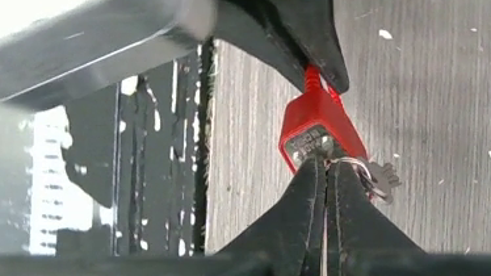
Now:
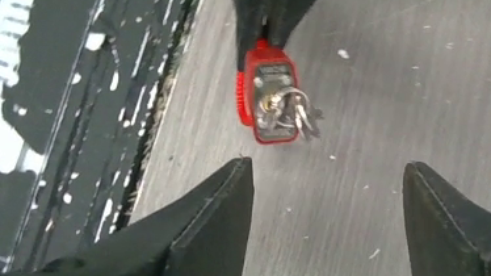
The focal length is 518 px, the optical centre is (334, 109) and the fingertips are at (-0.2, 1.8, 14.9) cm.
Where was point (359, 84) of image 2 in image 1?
[410, 64]
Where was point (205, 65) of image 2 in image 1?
[239, 83]
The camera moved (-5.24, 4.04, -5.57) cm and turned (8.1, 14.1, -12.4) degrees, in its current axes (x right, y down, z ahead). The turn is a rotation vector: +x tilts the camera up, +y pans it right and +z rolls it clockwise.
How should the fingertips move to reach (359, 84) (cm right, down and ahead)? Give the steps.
In image 1: (410, 64)
Lens distortion: small
Corrected for the turn = (410, 64) rotated by (-8.1, -14.1, 12.4) degrees = (282, 141)
Shift in x = 282 − 359 = -77 px
Pixels from centre = 282 − 334 = -52 px
Depth = (focal length × move right − pixels from centre × move ahead) / shift = (518 × (-5.24) − (-52) × (-5.57)) / (-77) = (-2714.32 − 289.64) / (-77) = -3003.96 / (-77) = 39.0 cm
Right of the camera = (x − centre x) × depth / focal length = (359 − 334) × 39.0 / 518 = 1.9 cm
Down from the camera = (y − centre y) × depth / focal length = (84 − 109) × 39.0 / 518 = -1.9 cm
From the fingertips = (right, down, depth) − fingertips = (1.9, -1.9, 39.0) − (-0.2, 1.8, 14.9) = (2.1, -3.7, 24.1) cm
Between the fingers? no
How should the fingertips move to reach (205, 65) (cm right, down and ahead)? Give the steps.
In image 1: (239, 83)
Lens distortion: small
Corrected for the turn = (239, 83) rotated by (-8.1, -14.1, 12.4) degrees = (99, 121)
Shift in x = 99 − 205 = -106 px
Pixels from centre = 99 − 334 = -235 px
Depth = (focal length × move right − pixels from centre × move ahead) / shift = (518 × (-5.24) − (-235) × (-5.57)) / (-106) = (-2714.32 − 1308.95) / (-106) = -4023.27 / (-106) = 38.0 cm
Right of the camera = (x − centre x) × depth / focal length = (205 − 334) × 38.0 / 518 = -9.5 cm
Down from the camera = (y − centre y) × depth / focal length = (65 − 109) × 38.0 / 518 = -3.2 cm
From the fingertips = (right, down, depth) − fingertips = (-9.5, -3.2, 38.0) − (-0.2, 1.8, 14.9) = (-9.3, -5.0, 23.1) cm
Between the fingers? no
